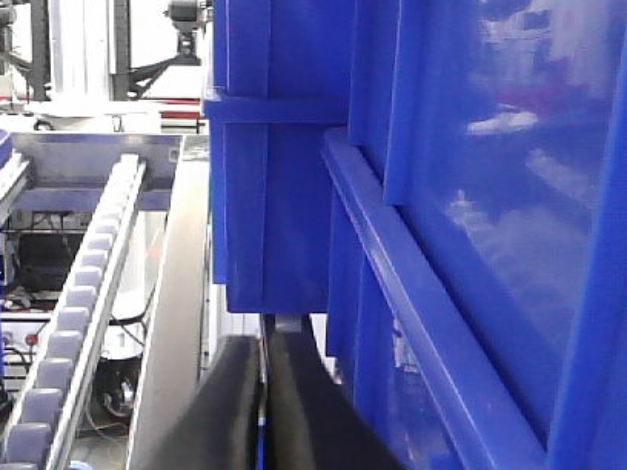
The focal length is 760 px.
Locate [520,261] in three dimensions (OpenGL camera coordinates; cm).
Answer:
(6.8, -0.9, -25.8)

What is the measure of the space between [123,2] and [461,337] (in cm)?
199.6

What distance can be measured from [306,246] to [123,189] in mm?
370

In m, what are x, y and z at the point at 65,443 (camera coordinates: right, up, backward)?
(-0.157, -0.132, -0.479)

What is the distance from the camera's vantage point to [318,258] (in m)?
0.581

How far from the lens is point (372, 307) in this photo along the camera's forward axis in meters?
0.416

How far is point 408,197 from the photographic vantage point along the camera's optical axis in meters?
0.387

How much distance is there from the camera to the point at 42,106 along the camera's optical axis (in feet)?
5.921

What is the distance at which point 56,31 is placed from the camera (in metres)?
2.039

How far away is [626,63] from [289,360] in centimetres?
12.3

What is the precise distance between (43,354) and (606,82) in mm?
460

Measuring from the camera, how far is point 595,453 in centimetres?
21.0

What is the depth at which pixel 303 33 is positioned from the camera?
52.6 centimetres

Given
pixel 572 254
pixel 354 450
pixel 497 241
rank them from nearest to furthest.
pixel 354 450, pixel 572 254, pixel 497 241

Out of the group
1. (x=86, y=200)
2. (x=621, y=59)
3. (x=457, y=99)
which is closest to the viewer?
(x=621, y=59)

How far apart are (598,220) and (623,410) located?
0.048m

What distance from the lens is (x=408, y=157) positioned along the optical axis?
38.6 centimetres

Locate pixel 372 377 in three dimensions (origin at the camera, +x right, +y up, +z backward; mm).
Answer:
(33, -81, -437)

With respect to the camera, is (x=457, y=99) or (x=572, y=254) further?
(x=457, y=99)

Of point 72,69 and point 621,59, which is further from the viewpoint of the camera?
point 72,69

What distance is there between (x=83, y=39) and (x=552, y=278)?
203.6cm

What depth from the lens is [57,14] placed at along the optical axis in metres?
2.027

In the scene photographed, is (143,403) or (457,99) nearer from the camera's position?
(457,99)
